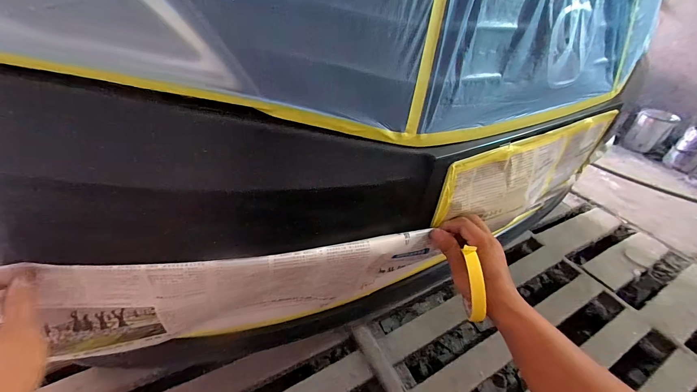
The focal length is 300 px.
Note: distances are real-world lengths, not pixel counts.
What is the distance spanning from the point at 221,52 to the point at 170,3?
4.8 centimetres

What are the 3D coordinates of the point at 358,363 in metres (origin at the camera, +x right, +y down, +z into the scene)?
(0.023, 0.386, 0.702)

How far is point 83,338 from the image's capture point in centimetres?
32.8

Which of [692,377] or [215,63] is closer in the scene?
[215,63]

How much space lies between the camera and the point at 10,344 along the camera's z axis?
0.809 feet

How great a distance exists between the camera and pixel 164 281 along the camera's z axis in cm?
30.8

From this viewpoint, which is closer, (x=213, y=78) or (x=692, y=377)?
(x=213, y=78)

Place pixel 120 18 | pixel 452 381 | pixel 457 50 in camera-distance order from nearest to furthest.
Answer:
1. pixel 120 18
2. pixel 457 50
3. pixel 452 381

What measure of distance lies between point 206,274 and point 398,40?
0.301 m

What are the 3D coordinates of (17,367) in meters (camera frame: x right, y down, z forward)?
(-0.267, 0.138, 0.245)

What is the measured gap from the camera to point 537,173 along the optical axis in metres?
0.472

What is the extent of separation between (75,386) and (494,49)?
101.3cm

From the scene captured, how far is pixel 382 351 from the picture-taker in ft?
2.409

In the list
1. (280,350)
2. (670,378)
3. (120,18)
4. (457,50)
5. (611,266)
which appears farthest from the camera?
(611,266)

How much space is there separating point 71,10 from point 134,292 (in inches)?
9.91

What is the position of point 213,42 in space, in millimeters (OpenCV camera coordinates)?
(-110, -125, 248)

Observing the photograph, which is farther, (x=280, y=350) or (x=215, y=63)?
(x=280, y=350)

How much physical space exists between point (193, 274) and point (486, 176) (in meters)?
0.369

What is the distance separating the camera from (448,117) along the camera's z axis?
34.0 cm

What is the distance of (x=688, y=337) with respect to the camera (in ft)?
2.908

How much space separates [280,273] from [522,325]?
0.264m

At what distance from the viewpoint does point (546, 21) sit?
1.184 ft

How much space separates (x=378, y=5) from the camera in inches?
10.84
